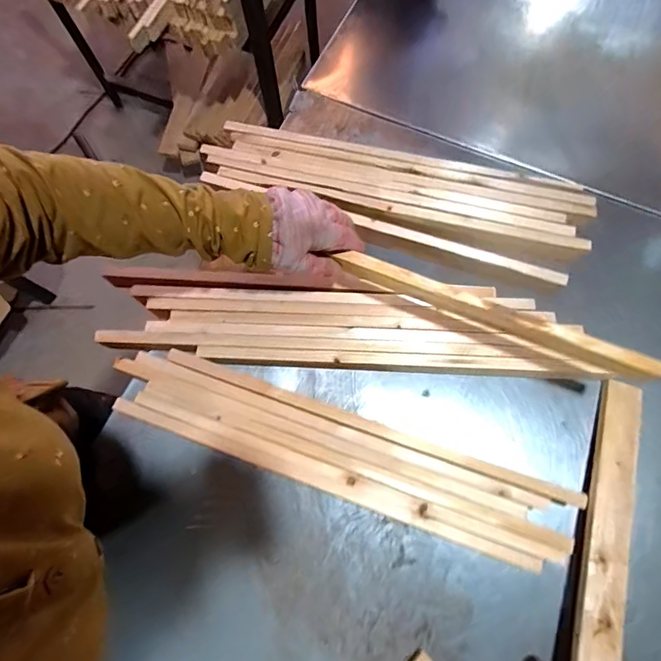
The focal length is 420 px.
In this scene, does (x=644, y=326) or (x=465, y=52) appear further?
(x=465, y=52)

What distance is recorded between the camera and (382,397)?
0.53 meters

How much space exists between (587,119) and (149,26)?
994 millimetres

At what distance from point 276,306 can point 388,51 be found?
1.712 feet

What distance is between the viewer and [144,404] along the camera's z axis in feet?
1.63

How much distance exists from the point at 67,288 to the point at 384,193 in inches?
49.65

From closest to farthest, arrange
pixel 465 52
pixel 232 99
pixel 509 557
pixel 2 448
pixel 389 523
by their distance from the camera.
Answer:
pixel 2 448 → pixel 509 557 → pixel 389 523 → pixel 465 52 → pixel 232 99

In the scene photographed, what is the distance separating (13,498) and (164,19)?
120.6 cm

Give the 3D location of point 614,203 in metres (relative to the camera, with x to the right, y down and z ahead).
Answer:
(0.377, -0.169, 0.560)

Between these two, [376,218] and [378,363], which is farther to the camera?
[376,218]

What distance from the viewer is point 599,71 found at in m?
0.69

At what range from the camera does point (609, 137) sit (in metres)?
0.73

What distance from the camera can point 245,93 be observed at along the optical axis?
1322mm

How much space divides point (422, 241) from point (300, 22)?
118.9 cm

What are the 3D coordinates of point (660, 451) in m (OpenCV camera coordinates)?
(0.384, 0.141, 0.491)

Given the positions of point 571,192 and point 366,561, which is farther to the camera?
point 571,192

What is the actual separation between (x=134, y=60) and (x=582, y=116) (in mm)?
1608

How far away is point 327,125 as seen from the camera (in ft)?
2.08

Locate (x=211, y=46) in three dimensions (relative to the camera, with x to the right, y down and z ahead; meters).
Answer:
(-0.294, -0.701, 1.040)

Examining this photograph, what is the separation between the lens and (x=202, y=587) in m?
0.48

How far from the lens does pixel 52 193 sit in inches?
12.74

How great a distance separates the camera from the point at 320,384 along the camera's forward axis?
1.747 feet

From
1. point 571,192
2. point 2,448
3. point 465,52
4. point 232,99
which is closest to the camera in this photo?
point 2,448
